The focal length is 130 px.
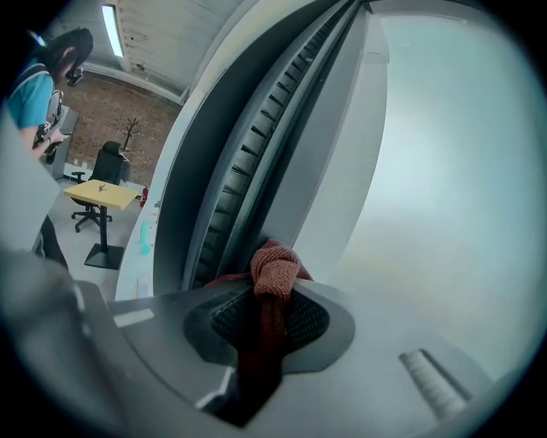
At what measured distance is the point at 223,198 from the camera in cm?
8.0

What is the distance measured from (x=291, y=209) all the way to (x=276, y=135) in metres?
0.059

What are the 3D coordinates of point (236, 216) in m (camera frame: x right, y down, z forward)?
(-0.026, 0.001, 0.087)

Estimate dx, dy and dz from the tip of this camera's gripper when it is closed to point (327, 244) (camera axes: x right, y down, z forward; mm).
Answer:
(55, -27, 2)

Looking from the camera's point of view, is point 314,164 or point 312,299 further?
point 314,164

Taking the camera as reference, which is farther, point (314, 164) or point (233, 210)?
point (314, 164)

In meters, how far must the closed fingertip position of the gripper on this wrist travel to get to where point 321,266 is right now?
0.051

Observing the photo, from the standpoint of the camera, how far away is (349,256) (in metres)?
0.094

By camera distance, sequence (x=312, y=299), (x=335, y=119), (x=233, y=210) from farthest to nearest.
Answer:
(x=335, y=119) > (x=233, y=210) > (x=312, y=299)

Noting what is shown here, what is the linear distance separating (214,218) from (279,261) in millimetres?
55

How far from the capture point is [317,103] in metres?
0.083

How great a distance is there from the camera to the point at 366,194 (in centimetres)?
9.4

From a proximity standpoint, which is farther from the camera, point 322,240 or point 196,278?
point 322,240

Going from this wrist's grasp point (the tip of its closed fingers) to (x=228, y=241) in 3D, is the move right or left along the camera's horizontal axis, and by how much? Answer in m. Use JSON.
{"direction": "left", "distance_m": 0.025}

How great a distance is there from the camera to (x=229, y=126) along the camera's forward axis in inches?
3.48

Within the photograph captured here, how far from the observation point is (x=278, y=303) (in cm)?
7.4

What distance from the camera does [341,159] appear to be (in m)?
0.112

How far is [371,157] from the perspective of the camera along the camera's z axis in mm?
94

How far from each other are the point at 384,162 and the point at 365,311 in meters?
0.123

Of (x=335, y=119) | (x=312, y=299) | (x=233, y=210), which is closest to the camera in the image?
(x=312, y=299)

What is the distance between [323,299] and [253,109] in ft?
0.415

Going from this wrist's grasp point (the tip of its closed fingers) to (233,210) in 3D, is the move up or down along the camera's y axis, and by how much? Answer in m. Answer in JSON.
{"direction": "up", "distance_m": 0.056}

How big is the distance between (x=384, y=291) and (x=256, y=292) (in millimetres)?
94

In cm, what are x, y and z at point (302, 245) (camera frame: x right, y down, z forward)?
(2.9, 3.0, 12.4)

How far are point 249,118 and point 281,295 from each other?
0.115 metres

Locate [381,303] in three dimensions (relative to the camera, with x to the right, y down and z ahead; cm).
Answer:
(8.2, 6.7, 6.9)

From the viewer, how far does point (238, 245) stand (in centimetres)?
9.5
